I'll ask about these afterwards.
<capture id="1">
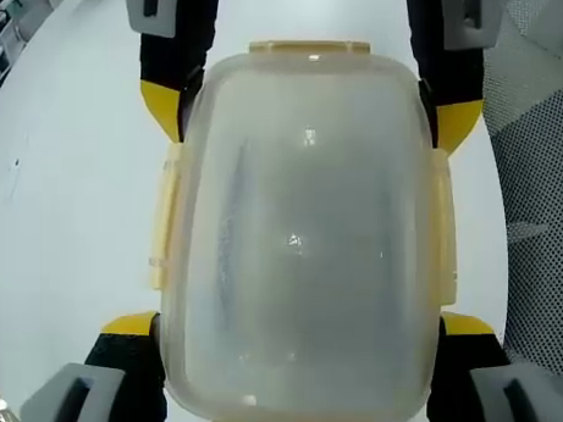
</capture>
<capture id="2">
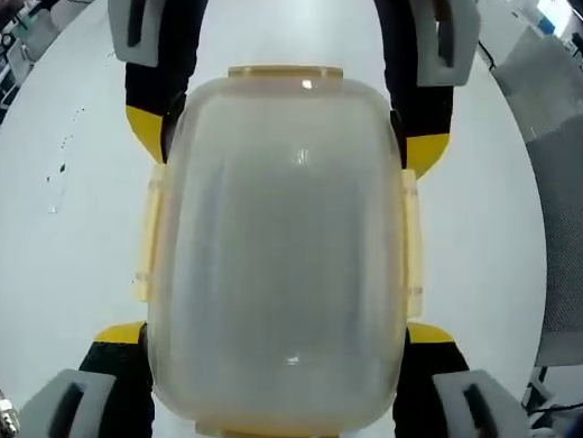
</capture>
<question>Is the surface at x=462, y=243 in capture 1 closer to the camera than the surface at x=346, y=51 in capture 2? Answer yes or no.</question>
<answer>Yes.</answer>
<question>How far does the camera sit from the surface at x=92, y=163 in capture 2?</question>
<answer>~175 millimetres.</answer>
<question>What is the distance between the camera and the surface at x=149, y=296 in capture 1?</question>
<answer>~163 millimetres.</answer>
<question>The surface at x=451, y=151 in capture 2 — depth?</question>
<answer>~176 millimetres.</answer>
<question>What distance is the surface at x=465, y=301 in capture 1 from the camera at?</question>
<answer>~134 millimetres.</answer>
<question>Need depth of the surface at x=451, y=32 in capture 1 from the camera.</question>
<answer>~53 millimetres.</answer>
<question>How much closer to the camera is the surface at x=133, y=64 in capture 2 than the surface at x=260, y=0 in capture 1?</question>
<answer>161 millimetres.</answer>
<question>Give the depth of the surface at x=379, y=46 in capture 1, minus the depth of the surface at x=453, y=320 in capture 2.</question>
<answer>50 millimetres.</answer>
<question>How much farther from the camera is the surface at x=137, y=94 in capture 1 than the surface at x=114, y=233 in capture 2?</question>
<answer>52 millimetres.</answer>
